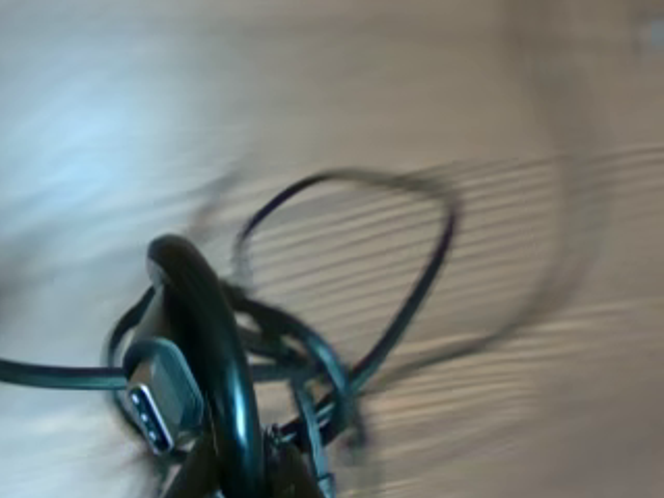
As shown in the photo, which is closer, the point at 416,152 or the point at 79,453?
the point at 79,453

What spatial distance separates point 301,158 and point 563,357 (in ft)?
0.88

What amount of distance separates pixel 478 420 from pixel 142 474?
0.800ft

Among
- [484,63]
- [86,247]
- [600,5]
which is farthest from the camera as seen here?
[600,5]

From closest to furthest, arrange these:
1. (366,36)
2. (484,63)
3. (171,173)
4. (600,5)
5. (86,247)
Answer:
(86,247) < (171,173) < (366,36) < (484,63) < (600,5)

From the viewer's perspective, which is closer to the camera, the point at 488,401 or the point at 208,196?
the point at 208,196

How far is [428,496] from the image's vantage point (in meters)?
0.48

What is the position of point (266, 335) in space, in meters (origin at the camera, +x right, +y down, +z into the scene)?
(-0.040, 0.052, 0.409)

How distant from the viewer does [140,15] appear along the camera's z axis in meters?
0.36

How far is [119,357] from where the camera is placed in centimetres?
36.5

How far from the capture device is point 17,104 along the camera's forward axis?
0.33m

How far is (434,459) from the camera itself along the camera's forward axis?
0.48m

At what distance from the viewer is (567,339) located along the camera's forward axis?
0.54 m

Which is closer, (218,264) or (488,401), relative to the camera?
(218,264)

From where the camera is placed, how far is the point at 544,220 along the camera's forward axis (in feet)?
1.72

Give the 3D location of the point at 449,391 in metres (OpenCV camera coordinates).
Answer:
(0.080, 0.099, 0.484)

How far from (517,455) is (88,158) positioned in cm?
37.4

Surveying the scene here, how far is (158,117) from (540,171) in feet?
0.96

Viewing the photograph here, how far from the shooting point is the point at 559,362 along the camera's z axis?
536mm

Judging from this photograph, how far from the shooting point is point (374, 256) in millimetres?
448

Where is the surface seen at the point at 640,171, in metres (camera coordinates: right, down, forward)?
(0.247, -0.064, 0.574)

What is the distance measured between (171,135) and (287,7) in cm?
11.0
